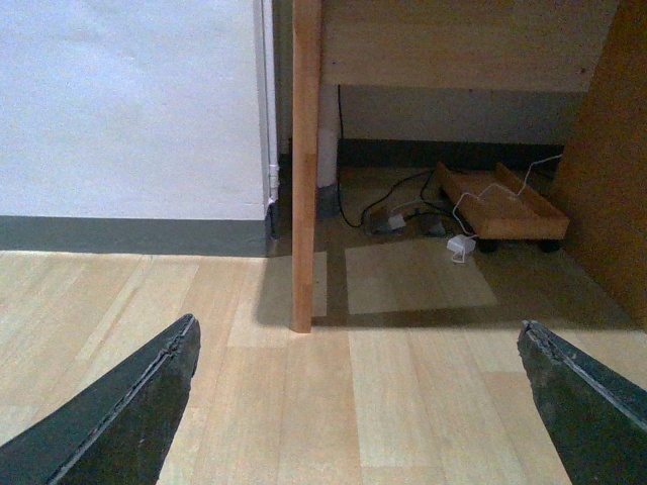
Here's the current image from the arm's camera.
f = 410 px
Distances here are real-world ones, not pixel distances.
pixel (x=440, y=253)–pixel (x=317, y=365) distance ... 54.2 centimetres
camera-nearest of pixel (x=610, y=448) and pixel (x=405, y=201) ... pixel (x=610, y=448)
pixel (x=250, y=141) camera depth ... 94.6 centimetres
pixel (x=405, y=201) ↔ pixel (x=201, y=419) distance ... 100.1 centimetres
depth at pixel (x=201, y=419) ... 66.1 centimetres
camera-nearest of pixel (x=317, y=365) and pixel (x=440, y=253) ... pixel (x=317, y=365)
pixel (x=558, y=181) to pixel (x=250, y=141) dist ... 88.6 centimetres
